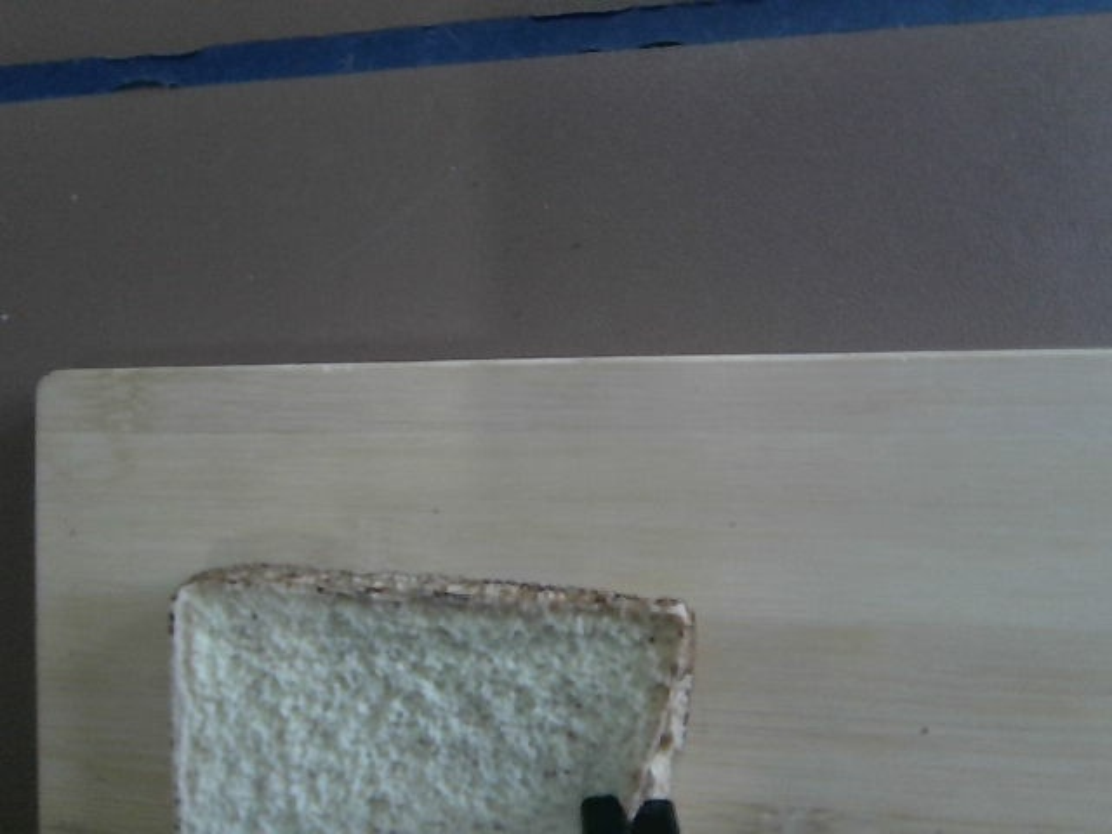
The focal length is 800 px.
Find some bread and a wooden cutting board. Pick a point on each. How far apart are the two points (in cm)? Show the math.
Bread: at (350, 702), depth ≈ 15.6 cm
Wooden cutting board: at (881, 529), depth ≈ 16.6 cm
Difference in the image plane ≈ 11.2 cm
Depth difference = 16.6 − 15.6 = 1.0 cm
Total distance = √(difference in the image plane² + depth difference²) = √(11.2² + 1.0²) = 11.2 cm
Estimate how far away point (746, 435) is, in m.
0.172
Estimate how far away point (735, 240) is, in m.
0.184
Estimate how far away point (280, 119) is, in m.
0.203
